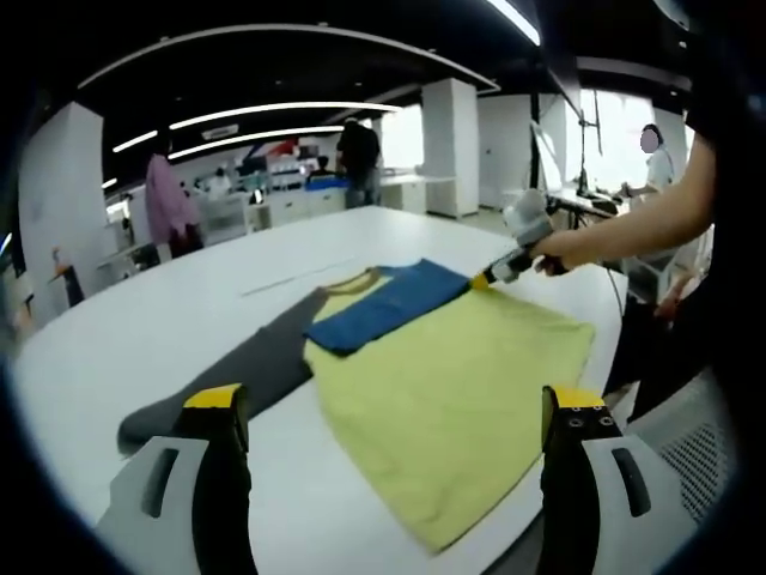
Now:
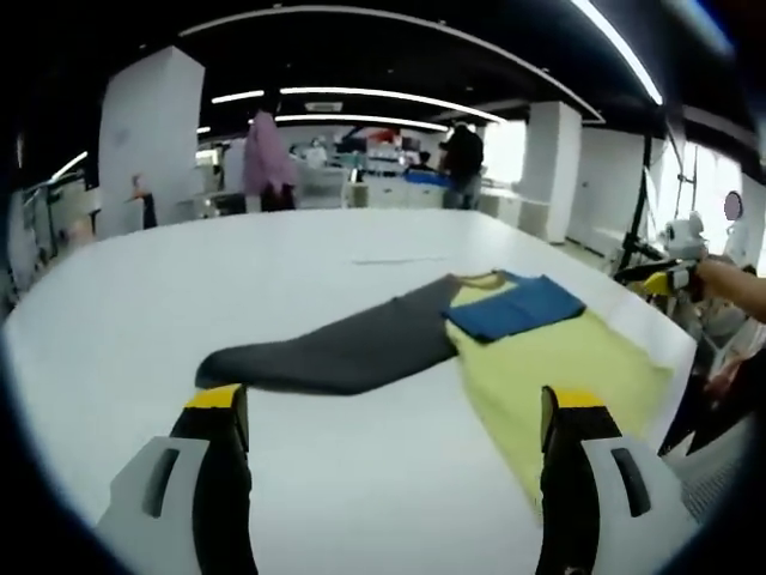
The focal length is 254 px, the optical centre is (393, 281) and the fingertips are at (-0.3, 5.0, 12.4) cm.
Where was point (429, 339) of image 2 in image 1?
[286, 366]
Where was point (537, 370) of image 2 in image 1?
[410, 369]
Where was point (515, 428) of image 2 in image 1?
[375, 447]
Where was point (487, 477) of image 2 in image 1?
[353, 507]
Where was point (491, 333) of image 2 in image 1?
[350, 343]
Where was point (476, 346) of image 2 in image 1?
[335, 361]
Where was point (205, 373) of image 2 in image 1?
[121, 437]
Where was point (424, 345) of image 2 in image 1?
[281, 373]
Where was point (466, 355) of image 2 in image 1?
[320, 374]
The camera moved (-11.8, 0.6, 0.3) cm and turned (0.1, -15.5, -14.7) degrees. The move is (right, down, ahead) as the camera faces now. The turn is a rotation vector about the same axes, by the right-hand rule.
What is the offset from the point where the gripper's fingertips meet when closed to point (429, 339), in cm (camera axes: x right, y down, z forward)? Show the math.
In image 1: (286, 366)
Lens distortion: too large to triangulate
Estimated depth ≈ 31.8 cm
Right of the camera ≈ 4.5 cm
Down from the camera ≈ 7.5 cm
Offset = (right, down, depth) − fingertips = (4.5, 7.5, 31.8) − (-0.3, 5.0, 12.4) = (4.8, 2.5, 19.4) cm
Would closing now pinch that exact spot? no
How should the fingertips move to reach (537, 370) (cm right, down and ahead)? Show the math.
In image 1: (410, 369)
Lens distortion: too large to triangulate
Estimated depth ≈ 26.4 cm
Right of the camera ≈ 17.9 cm
Down from the camera ≈ 11.1 cm
Offset = (right, down, depth) − fingertips = (17.9, 11.1, 26.4) − (-0.3, 5.0, 12.4) = (18.2, 6.1, 14.0) cm
Would closing now pinch that exact spot? no
